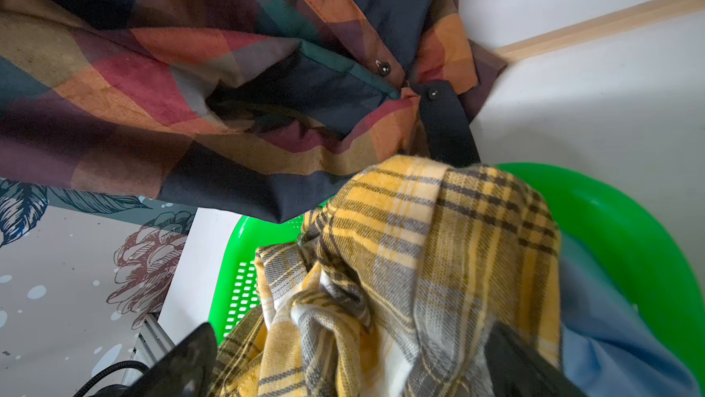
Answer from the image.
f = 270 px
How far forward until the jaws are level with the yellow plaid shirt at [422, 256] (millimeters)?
Estimated 40 millimeters.

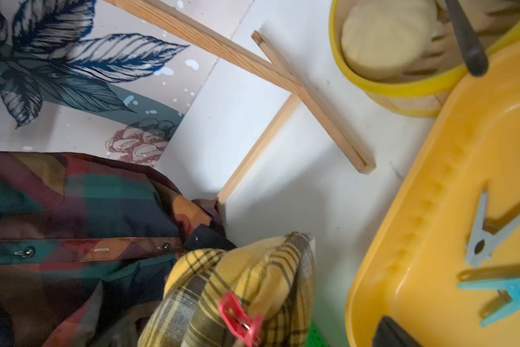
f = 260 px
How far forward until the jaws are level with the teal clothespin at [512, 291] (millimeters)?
Estimated 71 millimeters.

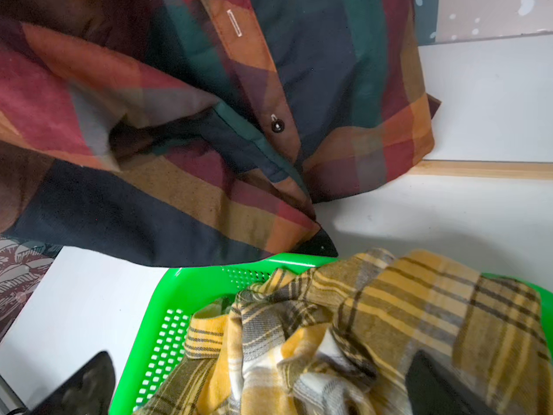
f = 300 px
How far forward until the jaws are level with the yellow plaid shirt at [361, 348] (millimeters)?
Estimated 70 millimeters.

